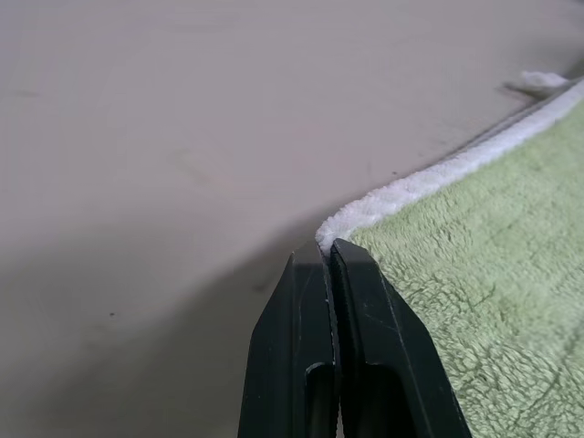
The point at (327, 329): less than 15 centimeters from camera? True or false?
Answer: True.
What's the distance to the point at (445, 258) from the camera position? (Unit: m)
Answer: Around 0.110 meters.
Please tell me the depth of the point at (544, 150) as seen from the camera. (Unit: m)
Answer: Around 0.165 meters.
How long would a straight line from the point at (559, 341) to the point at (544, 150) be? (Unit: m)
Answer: Around 0.103 meters.
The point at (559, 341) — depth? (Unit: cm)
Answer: Around 9.9 centimeters.
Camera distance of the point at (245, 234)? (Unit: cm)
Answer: Around 12.9 centimeters.
